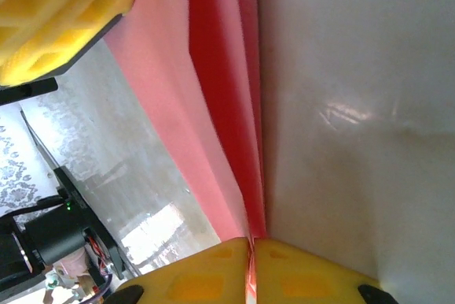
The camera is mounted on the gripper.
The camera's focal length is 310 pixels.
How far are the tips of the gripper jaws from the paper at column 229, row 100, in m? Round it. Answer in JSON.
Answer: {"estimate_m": 0.05}
